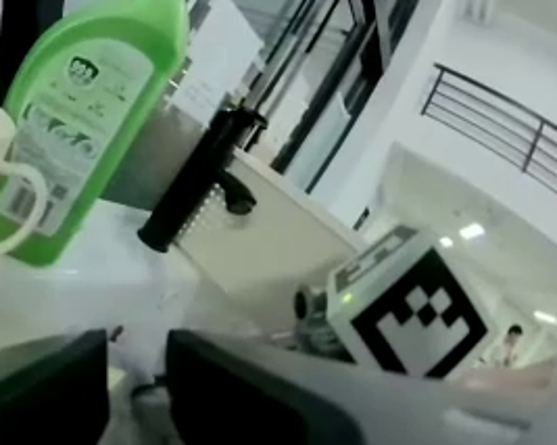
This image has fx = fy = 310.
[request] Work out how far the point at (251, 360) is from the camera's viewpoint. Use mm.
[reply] 85 mm
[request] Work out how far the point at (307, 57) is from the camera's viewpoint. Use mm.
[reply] 1957 mm
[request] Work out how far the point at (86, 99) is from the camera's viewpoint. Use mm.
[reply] 144 mm
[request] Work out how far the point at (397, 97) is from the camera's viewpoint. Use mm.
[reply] 3312 mm
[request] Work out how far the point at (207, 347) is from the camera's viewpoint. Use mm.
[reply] 92 mm
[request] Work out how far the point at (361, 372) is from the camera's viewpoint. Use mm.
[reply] 77 mm
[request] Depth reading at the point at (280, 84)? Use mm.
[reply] 1834 mm
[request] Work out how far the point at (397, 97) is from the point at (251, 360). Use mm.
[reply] 3701 mm
